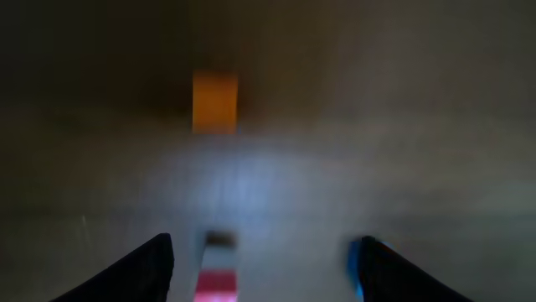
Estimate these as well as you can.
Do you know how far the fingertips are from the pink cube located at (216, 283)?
4.0 inches
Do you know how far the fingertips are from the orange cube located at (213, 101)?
3.9 inches
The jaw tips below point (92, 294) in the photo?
no
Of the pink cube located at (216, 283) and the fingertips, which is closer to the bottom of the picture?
the pink cube located at (216, 283)
